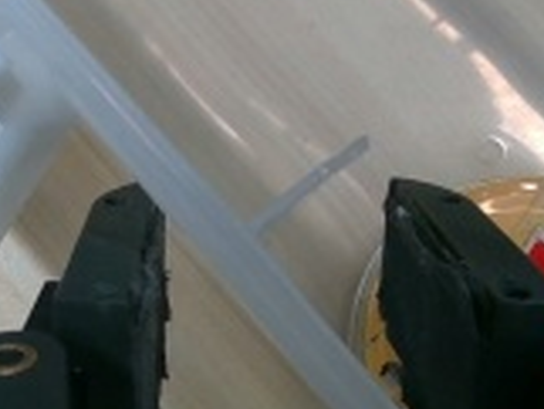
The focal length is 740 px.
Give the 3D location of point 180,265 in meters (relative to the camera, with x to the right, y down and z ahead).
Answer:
(-0.022, 0.014, 0.171)

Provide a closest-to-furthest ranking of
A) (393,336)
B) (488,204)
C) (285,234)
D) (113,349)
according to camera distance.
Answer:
(113,349)
(393,336)
(488,204)
(285,234)

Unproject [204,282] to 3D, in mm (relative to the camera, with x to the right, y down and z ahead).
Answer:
(-16, 18, 171)

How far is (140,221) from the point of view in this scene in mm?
91

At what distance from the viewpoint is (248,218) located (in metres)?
0.174

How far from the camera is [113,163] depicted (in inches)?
6.84

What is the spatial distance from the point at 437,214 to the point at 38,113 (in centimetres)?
5.2

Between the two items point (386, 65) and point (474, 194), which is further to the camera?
point (386, 65)

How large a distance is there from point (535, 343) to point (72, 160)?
0.122m

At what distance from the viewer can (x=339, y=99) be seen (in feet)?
0.594

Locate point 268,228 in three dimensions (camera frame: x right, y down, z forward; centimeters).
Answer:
(-0.1, 0.6, 17.4)

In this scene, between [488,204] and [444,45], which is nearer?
[488,204]

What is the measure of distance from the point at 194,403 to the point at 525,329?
10.4 cm

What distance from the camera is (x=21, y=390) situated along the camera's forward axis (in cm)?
6.5

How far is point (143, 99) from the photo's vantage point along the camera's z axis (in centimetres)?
17.5

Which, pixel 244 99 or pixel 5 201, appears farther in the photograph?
pixel 244 99

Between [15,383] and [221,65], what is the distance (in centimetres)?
12.4

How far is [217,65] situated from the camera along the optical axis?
0.179 meters

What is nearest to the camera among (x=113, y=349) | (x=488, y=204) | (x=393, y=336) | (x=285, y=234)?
(x=113, y=349)

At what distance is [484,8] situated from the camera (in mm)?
189

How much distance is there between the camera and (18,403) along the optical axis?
6.4 cm

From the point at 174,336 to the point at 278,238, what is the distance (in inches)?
1.31
